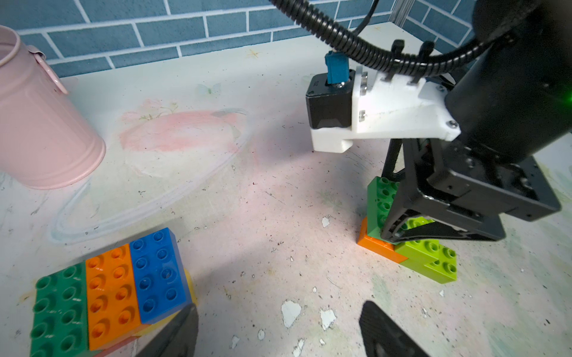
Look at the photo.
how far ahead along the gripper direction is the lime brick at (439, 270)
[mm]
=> Roughly 84 millimeters ahead of the tips.
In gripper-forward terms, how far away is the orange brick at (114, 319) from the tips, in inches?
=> That'd be 1.1 inches.
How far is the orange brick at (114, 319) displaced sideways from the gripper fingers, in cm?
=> Around 12.0 centimeters to the left.
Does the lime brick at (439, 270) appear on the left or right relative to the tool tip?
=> right
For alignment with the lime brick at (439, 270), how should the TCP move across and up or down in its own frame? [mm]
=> You'd move 162 millimeters to the right and 71 millimeters down.
